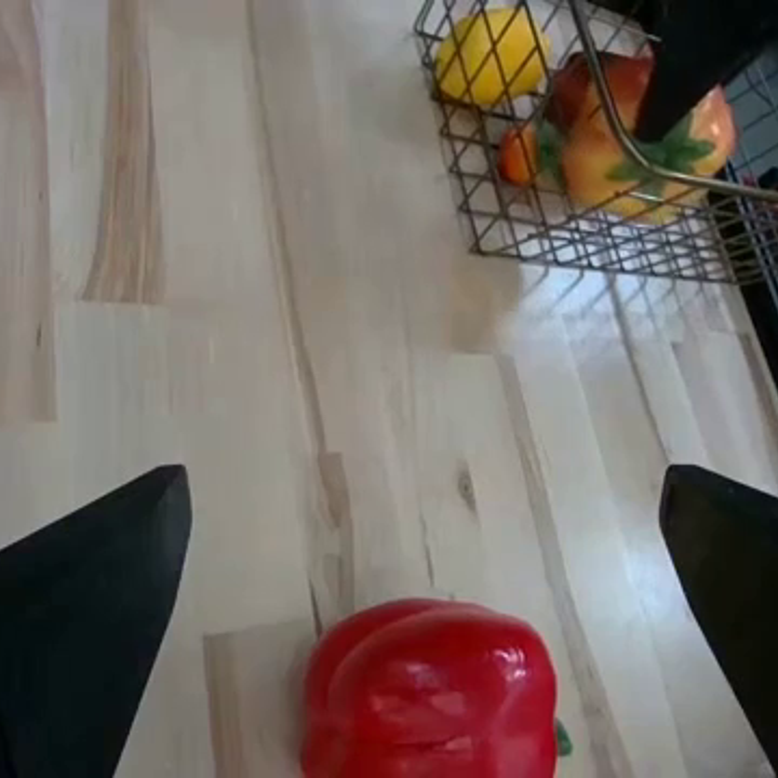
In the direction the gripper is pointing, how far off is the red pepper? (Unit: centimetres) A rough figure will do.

7 cm.

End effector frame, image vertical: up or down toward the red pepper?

Down.

